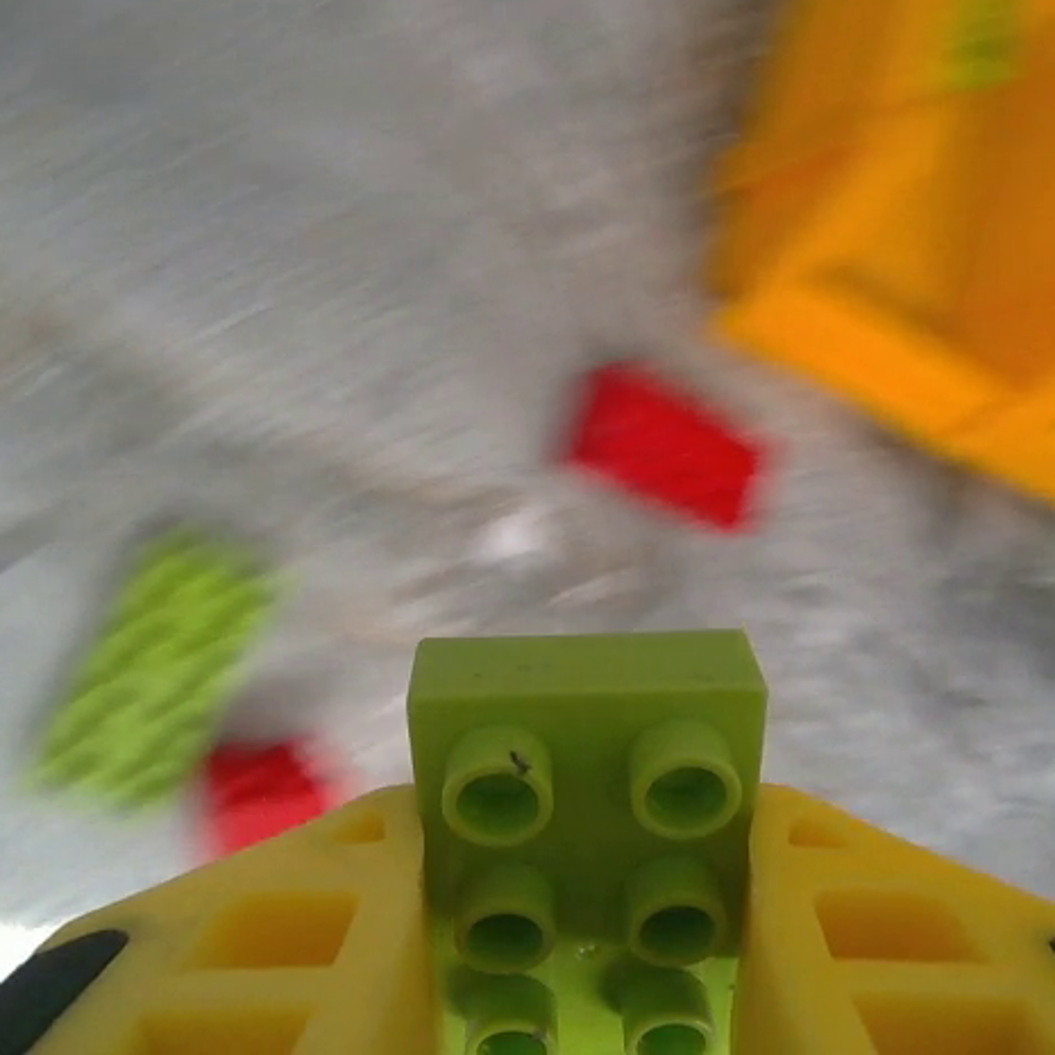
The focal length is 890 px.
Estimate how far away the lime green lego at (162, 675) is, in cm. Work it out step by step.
Actual size ≈ 3.2 cm
Edges: (96, 644), (226, 705)
Size in pixels = √((226 - 96)² + (705 - 644)²) = 144 px
Depth = focal length × actual size / size in pixels = 890 × 3.2 / 144 = 19.8 cm
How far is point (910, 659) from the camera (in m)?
0.348
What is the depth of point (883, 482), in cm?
33.4
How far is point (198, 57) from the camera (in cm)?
21.2
